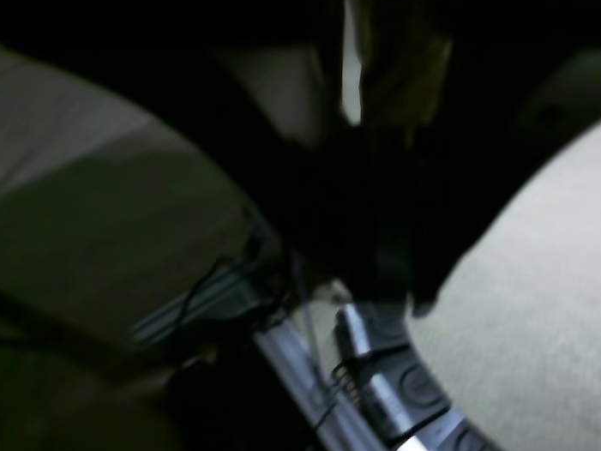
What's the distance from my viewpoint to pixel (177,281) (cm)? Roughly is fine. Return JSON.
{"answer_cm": 96}
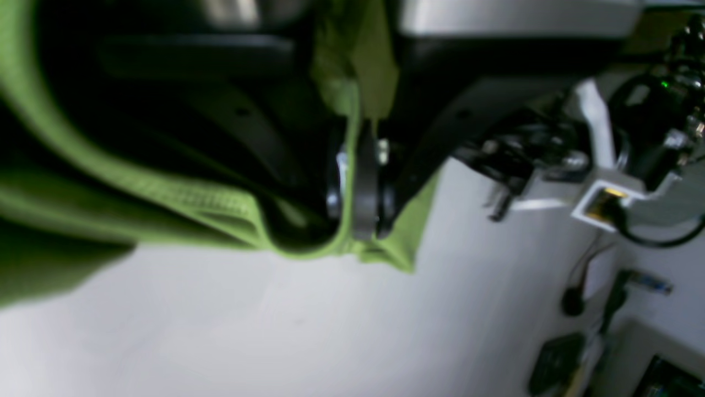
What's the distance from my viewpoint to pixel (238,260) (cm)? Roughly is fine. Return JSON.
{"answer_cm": 20}
